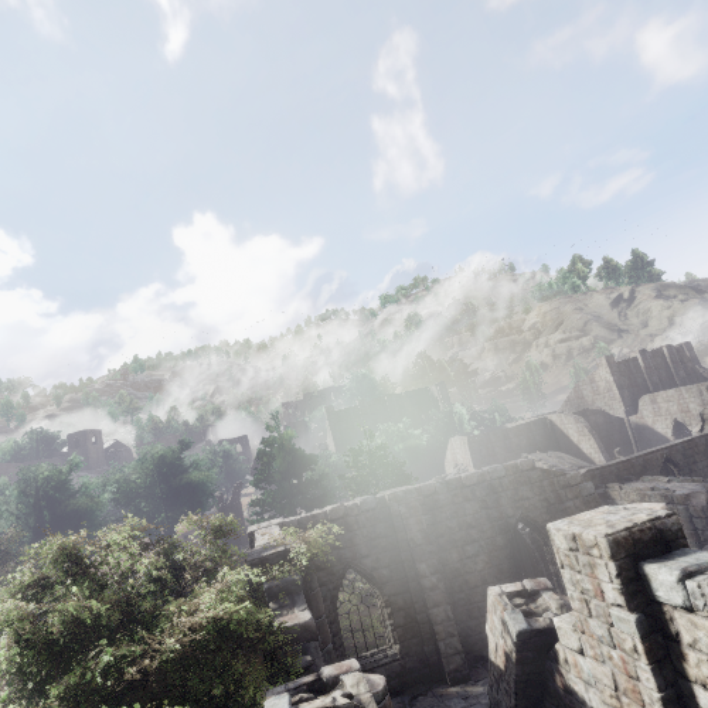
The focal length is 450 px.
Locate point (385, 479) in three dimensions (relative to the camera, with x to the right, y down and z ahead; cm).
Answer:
(149, 641, 2298)

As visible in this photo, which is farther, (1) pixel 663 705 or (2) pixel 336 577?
(2) pixel 336 577

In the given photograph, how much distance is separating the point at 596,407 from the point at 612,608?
54735 millimetres

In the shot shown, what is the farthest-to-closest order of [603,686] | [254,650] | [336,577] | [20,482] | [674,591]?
[20,482] → [336,577] → [254,650] → [603,686] → [674,591]

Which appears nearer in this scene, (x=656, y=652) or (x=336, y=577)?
(x=656, y=652)

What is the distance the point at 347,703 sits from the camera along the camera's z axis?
17.7 ft

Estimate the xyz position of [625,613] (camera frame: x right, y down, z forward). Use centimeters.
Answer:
(371, 363, 658)

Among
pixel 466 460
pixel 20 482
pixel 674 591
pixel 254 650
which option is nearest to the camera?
pixel 674 591

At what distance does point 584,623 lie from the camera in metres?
7.43

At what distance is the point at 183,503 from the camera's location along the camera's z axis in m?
43.4

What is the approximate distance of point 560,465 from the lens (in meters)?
41.4

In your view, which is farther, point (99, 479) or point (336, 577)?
point (99, 479)

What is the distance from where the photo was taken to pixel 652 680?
6.36 metres

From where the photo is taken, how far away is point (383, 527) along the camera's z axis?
1608cm

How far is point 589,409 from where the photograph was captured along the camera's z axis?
2019 inches

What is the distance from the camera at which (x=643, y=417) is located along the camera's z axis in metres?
50.4

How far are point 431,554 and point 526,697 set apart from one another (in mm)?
6094

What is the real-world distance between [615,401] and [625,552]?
5294 cm

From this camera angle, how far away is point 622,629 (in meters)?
6.65

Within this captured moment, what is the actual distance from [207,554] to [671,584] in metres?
8.86

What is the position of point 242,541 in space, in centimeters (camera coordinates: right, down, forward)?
(-1285, 2157, 5051)

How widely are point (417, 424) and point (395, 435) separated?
34.0ft

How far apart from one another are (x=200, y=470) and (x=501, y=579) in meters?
35.3
